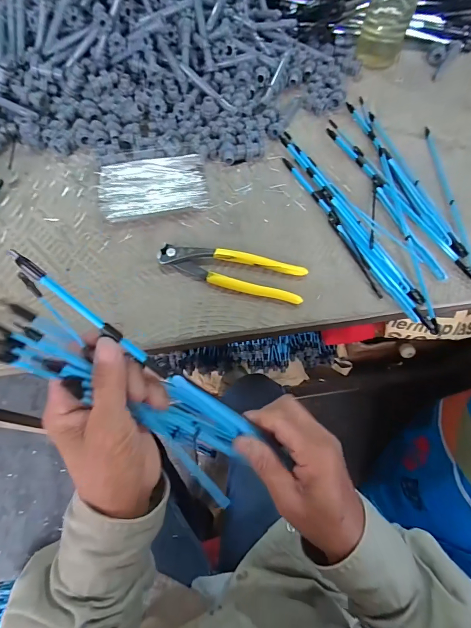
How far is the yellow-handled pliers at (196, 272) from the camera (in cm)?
38.5
